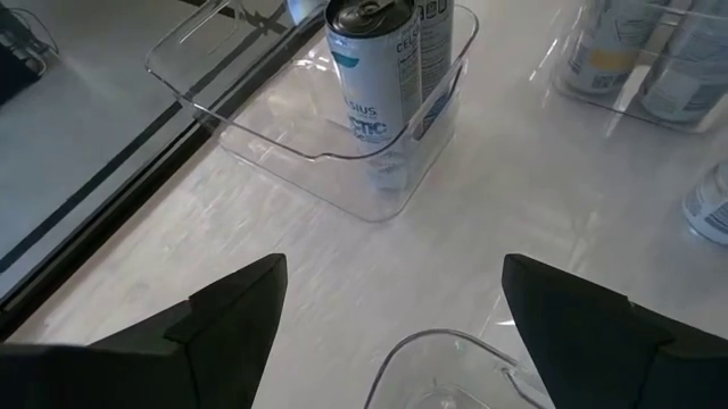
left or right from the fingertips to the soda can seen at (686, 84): right
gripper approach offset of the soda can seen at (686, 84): 215 mm
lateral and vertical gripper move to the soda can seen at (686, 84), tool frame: 247 mm to the right and 48 mm up
